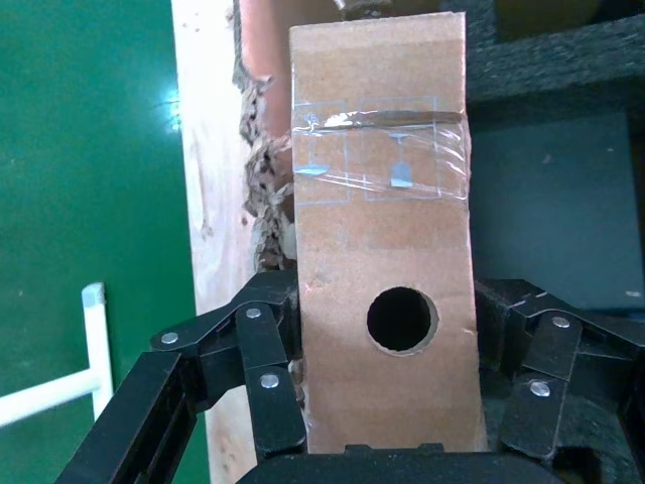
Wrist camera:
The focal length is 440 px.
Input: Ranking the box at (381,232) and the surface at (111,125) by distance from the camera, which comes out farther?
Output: the surface at (111,125)
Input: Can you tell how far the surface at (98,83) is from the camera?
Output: 15.4 inches
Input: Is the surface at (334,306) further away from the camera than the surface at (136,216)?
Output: no
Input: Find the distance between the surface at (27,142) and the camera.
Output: 16.4 inches
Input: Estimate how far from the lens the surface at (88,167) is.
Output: 15.7 inches
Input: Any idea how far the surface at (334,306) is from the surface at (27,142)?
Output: 16.2 inches
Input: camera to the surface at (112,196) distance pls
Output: 15.5 inches
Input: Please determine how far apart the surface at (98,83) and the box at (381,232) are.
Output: 14.3 inches
